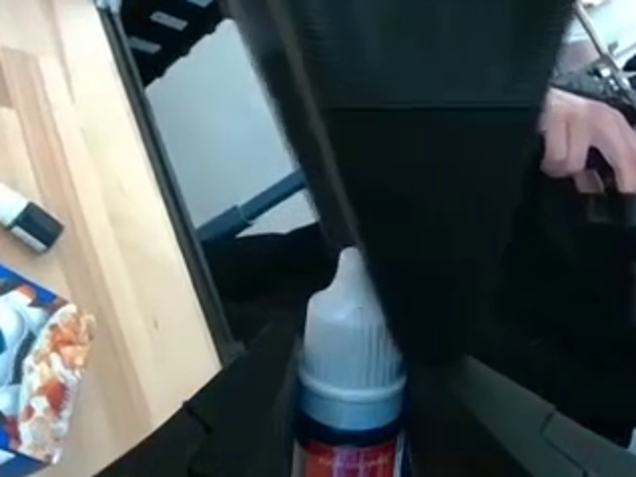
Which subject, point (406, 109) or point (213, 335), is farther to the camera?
point (213, 335)

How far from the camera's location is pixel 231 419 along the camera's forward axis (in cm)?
7.2

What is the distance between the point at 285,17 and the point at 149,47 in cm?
69.8

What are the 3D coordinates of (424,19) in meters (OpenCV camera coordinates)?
(0.012, -0.025, 0.076)

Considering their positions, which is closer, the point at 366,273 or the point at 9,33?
the point at 366,273

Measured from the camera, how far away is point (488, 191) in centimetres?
8.4

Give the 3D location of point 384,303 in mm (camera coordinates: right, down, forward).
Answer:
(9, 9, 89)

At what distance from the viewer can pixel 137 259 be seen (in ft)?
1.304

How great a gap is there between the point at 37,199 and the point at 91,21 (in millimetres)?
180

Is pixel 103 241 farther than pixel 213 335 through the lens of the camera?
No

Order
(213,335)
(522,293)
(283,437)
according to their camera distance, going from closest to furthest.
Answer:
(283,437) < (213,335) < (522,293)

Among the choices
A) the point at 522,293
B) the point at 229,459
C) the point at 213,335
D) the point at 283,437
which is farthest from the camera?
the point at 522,293

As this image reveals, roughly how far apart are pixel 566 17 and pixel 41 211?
0.308 meters

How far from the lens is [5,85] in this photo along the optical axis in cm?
37.7

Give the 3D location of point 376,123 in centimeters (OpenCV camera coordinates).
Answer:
(0.7, -1.4, 7.9)

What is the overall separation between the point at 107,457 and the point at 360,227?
0.924 ft

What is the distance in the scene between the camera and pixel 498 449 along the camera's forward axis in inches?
2.67

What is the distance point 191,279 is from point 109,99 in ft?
0.462

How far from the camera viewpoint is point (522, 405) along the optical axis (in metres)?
0.077

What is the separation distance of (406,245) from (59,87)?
1.268 feet

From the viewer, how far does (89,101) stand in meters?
0.430

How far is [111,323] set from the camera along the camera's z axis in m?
0.358

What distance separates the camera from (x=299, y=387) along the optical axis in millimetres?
96
